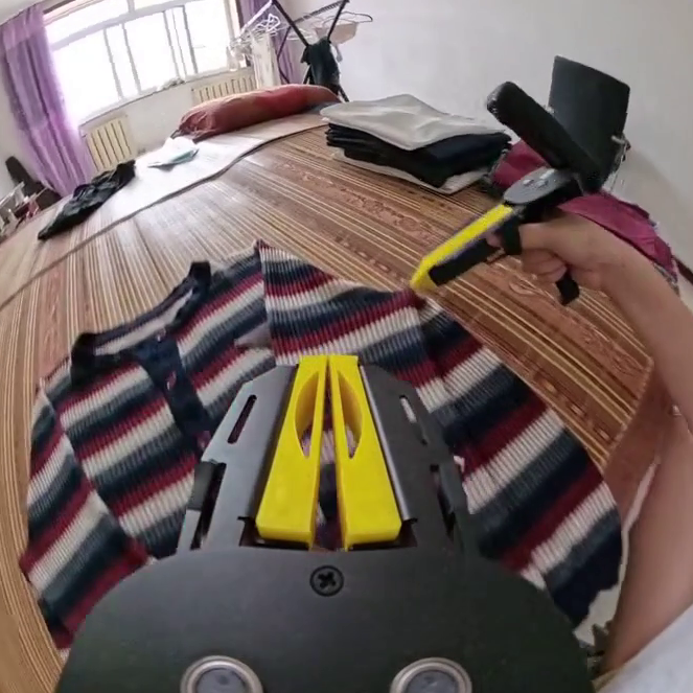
Tell me the distance from the viewpoint to the point at (289, 165). Measure in mm.

862 mm

Give the depth of the point at (306, 89) relative to the camera. Measure in mm.

1439 mm

What distance separates the point at (147, 401) from the point at (289, 165)? Measure in mm.

839 mm

Tell me how far into the scene the point at (206, 167) sits, measured from the camera. Measure in mm.

1009 mm

Which has more distance from the camera: the point at (98, 215) or the point at (100, 346)?

The point at (98, 215)

